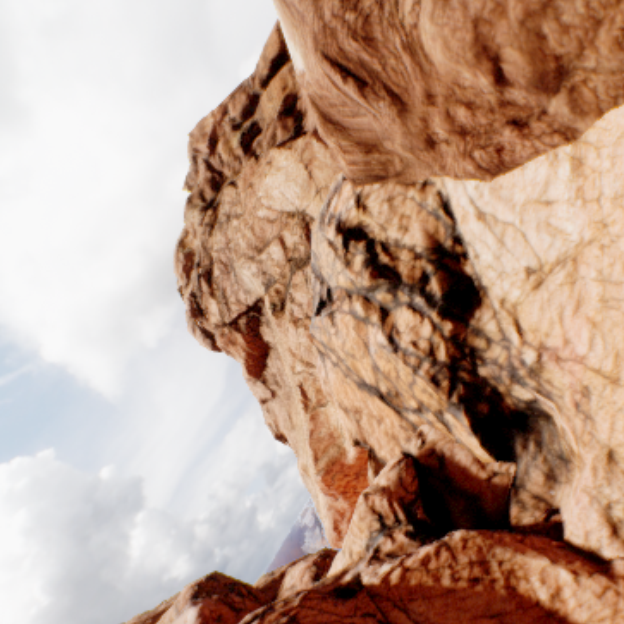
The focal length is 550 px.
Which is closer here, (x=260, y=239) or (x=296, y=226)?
(x=296, y=226)

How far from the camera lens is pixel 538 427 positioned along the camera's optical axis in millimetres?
11348

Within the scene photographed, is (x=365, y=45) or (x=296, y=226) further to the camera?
(x=296, y=226)

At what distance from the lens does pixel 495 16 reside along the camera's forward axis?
372 inches

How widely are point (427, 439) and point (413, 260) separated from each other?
177 inches

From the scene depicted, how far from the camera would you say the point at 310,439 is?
27.6m

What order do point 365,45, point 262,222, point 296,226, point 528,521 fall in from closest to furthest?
point 528,521, point 365,45, point 296,226, point 262,222

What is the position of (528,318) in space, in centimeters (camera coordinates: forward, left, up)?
(1107, -441, -18)

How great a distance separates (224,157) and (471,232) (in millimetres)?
28581

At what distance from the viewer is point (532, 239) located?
1109 cm

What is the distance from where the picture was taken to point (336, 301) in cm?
1586

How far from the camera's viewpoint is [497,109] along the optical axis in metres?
10.5

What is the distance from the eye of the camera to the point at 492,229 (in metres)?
12.0

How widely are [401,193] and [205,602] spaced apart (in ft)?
159

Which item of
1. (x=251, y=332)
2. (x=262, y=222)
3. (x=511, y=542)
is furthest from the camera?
(x=251, y=332)

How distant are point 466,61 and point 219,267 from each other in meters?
25.8

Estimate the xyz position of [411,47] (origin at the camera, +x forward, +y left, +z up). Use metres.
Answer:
(11.05, -1.93, 4.96)

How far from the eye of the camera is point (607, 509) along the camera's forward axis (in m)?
8.59

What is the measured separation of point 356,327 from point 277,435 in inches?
947

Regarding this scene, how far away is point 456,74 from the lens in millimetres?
10607

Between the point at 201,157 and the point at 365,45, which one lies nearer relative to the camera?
the point at 365,45

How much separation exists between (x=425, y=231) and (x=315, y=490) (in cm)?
2388

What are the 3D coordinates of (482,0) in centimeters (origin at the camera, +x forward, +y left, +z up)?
(950, -279, 499)
